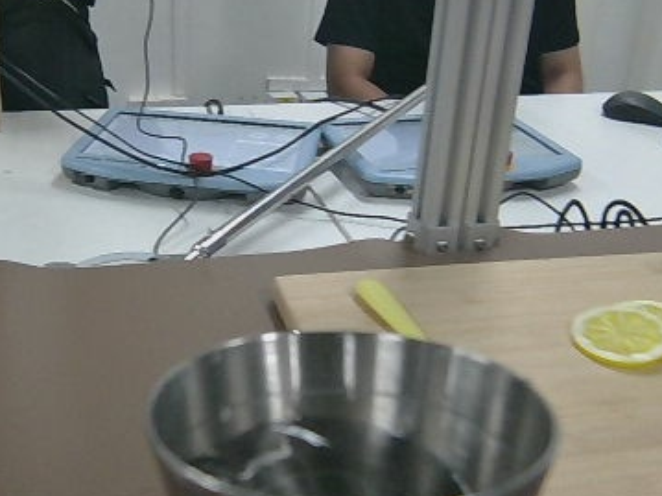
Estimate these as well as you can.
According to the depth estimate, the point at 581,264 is 66 cm from the camera.
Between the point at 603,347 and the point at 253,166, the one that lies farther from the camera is the point at 253,166.
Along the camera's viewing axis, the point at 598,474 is 44 cm out.
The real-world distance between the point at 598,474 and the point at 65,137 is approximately 91 cm.
